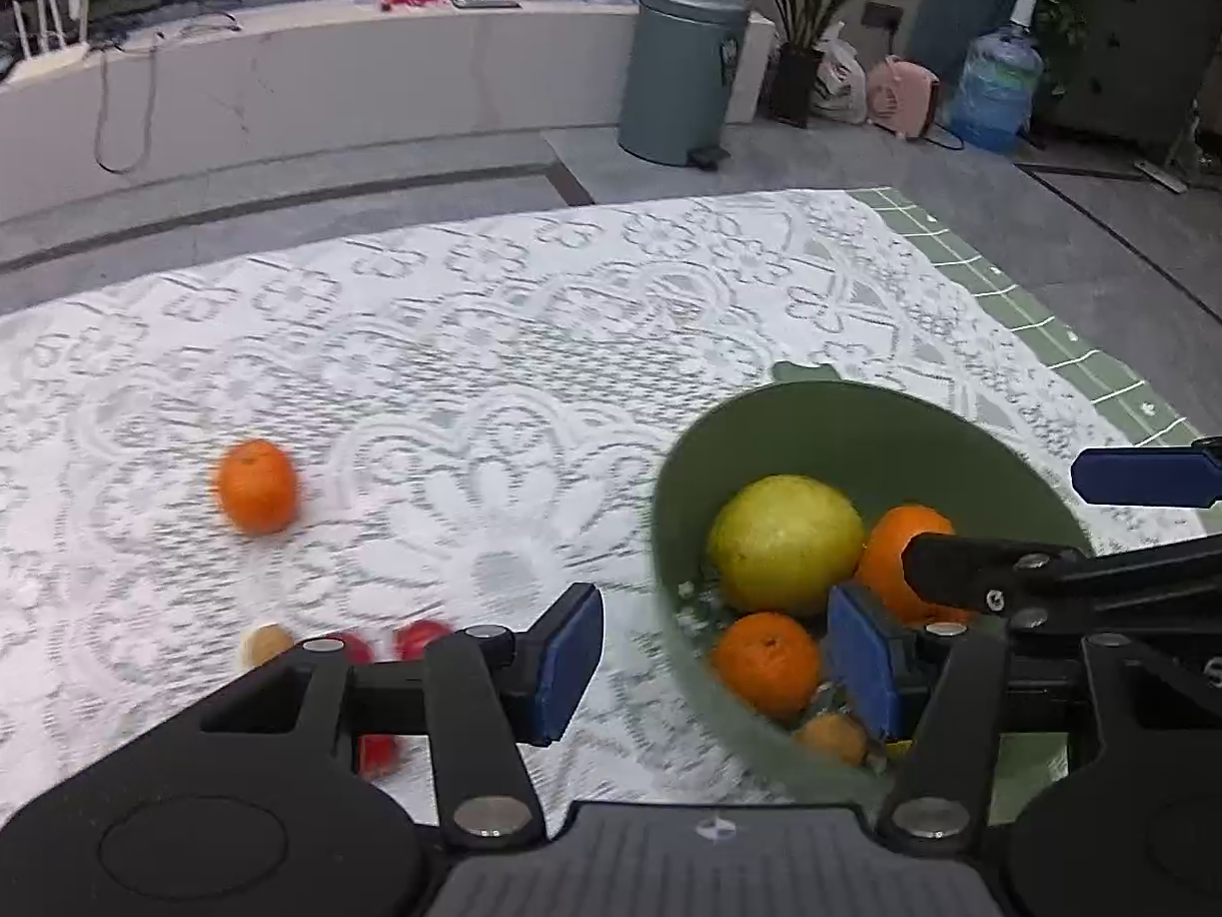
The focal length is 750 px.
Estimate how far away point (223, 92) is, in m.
1.199
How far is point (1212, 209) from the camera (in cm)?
278.4
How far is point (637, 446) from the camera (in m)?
0.402
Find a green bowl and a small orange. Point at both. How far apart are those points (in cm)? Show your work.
Green bowl: at (880, 445), depth ≈ 35.2 cm
Small orange: at (763, 659), depth ≈ 28.0 cm
Offset across the image ≈ 10.1 cm
Depth offset = 35.2 − 28.0 = 7.2 cm
Distance = √(offset across the image² + depth offset²) = √(10.1² + 7.2²) = 12.4 cm
